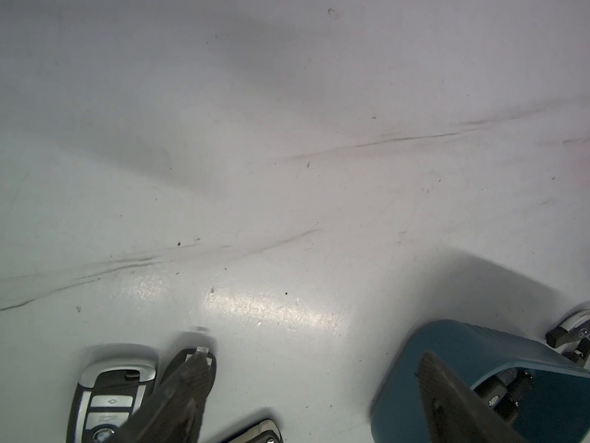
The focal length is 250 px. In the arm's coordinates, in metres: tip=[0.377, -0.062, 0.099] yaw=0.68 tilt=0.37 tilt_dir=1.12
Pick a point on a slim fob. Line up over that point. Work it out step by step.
Slim fob: pixel (115, 383)
Where the gripper would land: (264, 262)
Gap right in the image ≈ -0.096 m
Gap up in the image ≈ -0.057 m
Image right, in the arm's axes = (cos(yaw), sin(yaw)) = (cos(0.68), sin(0.68)) = (0.778, 0.629)
Image up, in the arm's axes = (-sin(yaw), cos(yaw)) = (-0.629, 0.778)
Move = gap right × image right + gap up × image up = -0.096 × (0.778, 0.629) + (-0.057) × (-0.629, 0.778) = (-0.039, -0.105) m
Goal = tip + move = (0.377, -0.062) + (-0.039, -0.105) = (0.338, -0.167) m
Length of the move = √((-0.039)² + (-0.105)²) = 0.112 m
Already lined up (within 0.02 m)? 0.112 ≥ 0.02, so no
